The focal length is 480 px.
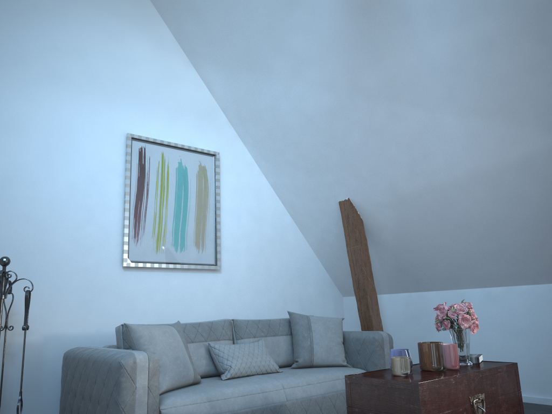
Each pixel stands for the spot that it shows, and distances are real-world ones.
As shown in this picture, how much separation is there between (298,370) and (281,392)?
20.6 inches

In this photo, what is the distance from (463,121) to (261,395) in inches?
96.4

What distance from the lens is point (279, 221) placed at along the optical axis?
5.25 meters

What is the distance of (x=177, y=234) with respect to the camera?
4.39 meters

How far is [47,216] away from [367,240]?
2.96 meters

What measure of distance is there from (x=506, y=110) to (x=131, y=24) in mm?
3382

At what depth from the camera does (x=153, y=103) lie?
14.9 ft

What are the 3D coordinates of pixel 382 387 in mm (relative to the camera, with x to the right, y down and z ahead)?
(484, 821, 2171)

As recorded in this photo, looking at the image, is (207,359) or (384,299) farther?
(384,299)

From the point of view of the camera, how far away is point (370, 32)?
359 centimetres

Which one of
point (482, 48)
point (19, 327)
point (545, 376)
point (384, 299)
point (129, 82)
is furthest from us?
point (384, 299)

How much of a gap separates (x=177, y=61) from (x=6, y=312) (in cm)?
279

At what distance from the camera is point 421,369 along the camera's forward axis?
2418mm

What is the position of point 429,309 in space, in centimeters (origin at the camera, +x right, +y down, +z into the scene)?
(153, 102, 476)

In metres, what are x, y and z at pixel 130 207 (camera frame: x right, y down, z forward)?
(-1.26, 0.00, 4.15)

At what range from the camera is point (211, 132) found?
4888 millimetres

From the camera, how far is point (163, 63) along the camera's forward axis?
4.68 meters

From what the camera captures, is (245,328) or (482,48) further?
(245,328)

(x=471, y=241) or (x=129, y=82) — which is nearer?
(x=471, y=241)

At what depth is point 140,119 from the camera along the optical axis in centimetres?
441

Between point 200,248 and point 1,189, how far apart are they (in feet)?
5.65

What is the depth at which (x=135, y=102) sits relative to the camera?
14.5 ft

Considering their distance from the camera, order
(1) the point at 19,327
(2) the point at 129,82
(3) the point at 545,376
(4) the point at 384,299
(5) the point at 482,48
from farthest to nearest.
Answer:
(4) the point at 384,299
(2) the point at 129,82
(3) the point at 545,376
(1) the point at 19,327
(5) the point at 482,48
